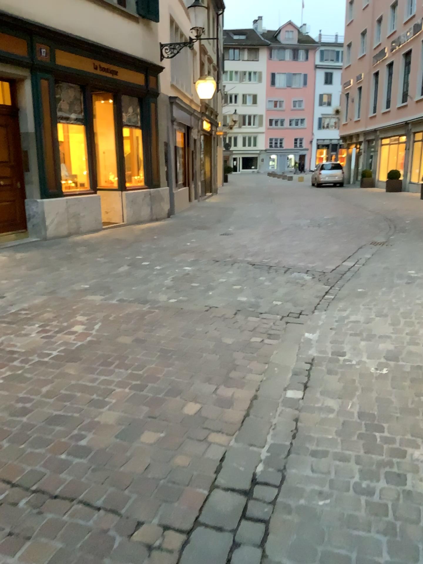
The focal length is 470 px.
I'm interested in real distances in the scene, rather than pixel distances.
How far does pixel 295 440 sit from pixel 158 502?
0.74 metres

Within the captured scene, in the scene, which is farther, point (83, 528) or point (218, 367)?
point (218, 367)

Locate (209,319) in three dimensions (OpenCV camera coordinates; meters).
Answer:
(-0.01, 0.37, 3.96)

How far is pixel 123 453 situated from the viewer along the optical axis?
6.90ft

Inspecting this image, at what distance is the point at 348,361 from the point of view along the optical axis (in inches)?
124

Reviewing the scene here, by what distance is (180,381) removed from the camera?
9.28 feet

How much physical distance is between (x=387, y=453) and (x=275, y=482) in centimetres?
56

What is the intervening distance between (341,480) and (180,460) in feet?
2.25

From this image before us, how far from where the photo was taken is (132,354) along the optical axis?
10.5ft

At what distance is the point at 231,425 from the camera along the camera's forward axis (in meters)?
2.36

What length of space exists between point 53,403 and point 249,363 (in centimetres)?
125

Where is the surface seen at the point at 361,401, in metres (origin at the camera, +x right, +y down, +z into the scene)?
(0.83, 0.69, 2.60)

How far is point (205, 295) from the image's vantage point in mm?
4672

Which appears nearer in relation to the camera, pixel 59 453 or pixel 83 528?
pixel 83 528

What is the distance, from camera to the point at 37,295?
4676 mm

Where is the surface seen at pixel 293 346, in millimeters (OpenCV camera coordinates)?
(604, 514, 3443)

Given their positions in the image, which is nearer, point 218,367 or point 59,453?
point 59,453

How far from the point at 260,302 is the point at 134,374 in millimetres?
1915

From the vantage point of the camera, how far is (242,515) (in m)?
1.76

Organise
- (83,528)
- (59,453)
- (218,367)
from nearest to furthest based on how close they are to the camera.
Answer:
1. (83,528)
2. (59,453)
3. (218,367)

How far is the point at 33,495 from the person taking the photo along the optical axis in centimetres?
182

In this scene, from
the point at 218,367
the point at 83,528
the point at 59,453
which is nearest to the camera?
the point at 83,528

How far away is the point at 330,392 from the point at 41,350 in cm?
196
